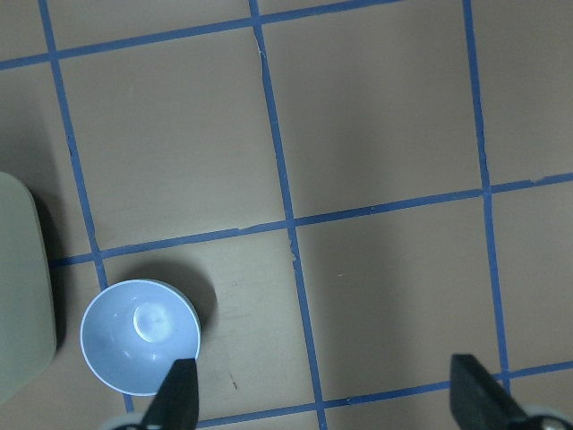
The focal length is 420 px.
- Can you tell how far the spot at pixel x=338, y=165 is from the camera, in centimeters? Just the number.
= 49.6
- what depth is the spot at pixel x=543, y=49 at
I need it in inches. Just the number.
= 18.8
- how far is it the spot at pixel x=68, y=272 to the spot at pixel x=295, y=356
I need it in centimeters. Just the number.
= 30.3
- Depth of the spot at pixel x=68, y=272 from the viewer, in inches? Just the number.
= 20.3
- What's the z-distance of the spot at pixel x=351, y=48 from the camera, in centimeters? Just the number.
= 47.1
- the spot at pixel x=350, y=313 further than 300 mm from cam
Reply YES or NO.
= YES
